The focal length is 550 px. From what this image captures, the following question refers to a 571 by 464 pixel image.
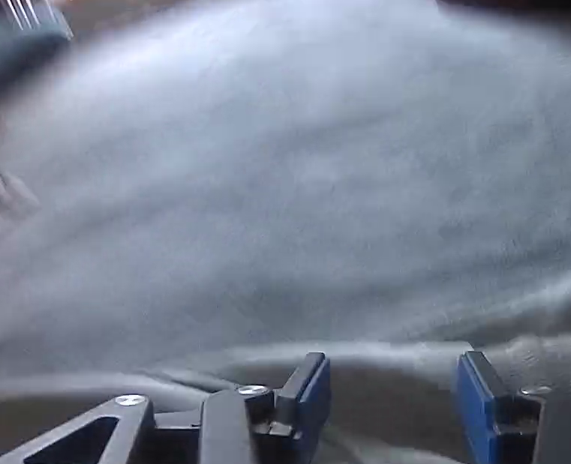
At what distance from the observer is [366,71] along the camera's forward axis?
0.671 meters

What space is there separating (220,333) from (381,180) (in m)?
0.181

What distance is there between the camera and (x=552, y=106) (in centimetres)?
44.9

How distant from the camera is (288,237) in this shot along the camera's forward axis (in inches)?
15.74

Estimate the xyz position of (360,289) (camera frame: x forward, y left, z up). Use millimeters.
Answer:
(325, -44, -34)

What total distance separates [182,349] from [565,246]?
234mm

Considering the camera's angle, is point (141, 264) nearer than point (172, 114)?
Yes

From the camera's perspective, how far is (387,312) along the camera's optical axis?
300 millimetres

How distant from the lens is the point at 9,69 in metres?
1.376

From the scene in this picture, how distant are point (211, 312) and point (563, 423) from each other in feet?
0.953

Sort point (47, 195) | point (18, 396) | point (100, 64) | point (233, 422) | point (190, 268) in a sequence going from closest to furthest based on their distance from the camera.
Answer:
1. point (233, 422)
2. point (18, 396)
3. point (190, 268)
4. point (47, 195)
5. point (100, 64)

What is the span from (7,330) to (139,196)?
0.199m

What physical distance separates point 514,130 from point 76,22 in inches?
90.51

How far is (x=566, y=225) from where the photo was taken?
0.310m

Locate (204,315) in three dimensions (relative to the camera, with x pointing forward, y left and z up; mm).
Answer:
(353, 53, -52)

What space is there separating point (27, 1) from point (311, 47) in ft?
6.003

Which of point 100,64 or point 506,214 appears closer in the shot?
point 506,214

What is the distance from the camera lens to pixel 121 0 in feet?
7.209

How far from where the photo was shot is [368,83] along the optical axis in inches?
24.93

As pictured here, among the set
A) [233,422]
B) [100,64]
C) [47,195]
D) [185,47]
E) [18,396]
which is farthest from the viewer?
[100,64]

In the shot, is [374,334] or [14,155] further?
[14,155]

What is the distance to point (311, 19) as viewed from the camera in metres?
1.044

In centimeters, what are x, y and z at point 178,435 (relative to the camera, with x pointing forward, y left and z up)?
(9.2, 2.0, -3.5)
